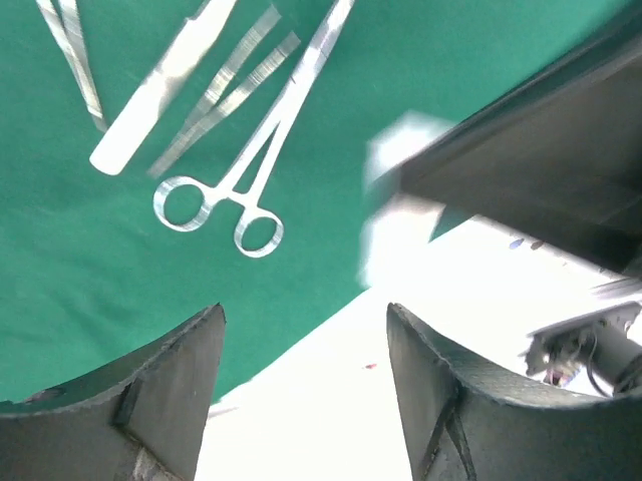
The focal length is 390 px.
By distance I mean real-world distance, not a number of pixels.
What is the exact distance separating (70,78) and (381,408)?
37.2cm

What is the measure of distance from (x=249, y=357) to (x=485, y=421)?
0.812ft

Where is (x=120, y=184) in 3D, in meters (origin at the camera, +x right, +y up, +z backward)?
(-0.104, 0.030, -0.195)

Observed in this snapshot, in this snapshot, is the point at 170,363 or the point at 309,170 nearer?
the point at 170,363

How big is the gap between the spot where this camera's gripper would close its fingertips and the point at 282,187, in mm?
105

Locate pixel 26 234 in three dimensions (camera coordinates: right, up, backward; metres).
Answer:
(-0.147, 0.004, -0.188)

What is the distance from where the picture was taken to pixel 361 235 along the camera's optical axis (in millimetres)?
278

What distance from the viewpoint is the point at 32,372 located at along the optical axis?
22.3cm

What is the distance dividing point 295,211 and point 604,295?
454 mm

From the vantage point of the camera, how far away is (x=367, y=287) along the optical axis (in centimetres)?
30.5

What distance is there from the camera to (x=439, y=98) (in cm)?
25.1

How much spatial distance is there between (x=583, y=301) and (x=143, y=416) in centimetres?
53.4

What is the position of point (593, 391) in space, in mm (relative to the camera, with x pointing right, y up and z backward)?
(342, -190, -497)

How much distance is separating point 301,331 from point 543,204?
210 millimetres

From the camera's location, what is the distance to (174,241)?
22.1 cm

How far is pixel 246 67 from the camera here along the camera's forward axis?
7.65 inches

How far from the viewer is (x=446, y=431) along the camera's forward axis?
0.080 meters

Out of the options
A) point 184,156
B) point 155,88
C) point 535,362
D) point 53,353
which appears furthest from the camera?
point 535,362

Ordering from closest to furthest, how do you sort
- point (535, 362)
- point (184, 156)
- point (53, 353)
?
point (184, 156) < point (53, 353) < point (535, 362)

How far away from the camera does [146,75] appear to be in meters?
0.178

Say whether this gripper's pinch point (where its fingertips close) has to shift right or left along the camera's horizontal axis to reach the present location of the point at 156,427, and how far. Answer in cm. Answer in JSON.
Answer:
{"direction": "left", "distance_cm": 2.9}

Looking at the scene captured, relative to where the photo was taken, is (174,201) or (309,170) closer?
(174,201)

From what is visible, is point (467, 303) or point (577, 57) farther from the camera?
point (467, 303)

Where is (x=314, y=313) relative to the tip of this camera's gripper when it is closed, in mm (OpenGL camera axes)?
(-2, -28, -146)

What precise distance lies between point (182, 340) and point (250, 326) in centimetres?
17.4

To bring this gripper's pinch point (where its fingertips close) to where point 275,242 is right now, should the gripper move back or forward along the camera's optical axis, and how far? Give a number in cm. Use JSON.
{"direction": "forward", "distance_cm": 10.1}

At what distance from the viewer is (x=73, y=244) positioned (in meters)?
0.200
